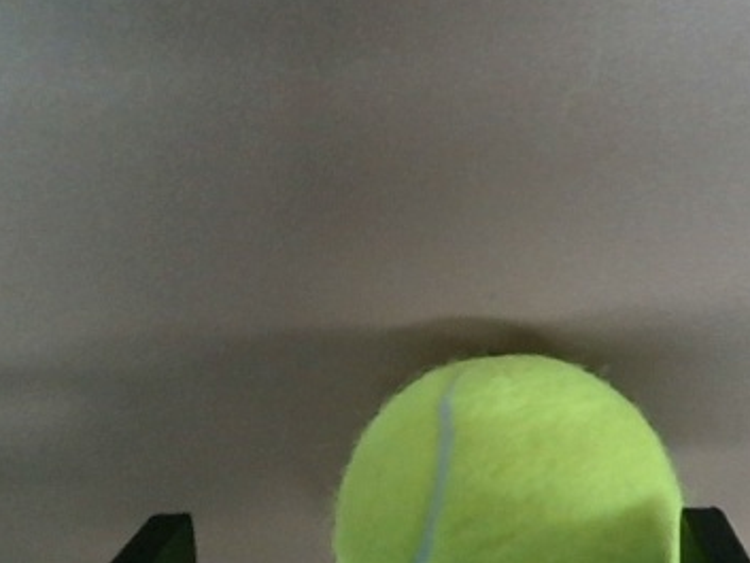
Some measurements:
Q1. How big is the gap between the gripper tips and the tennis ball in mm? Reply in plain English.
A1. I'd put it at 38 mm.

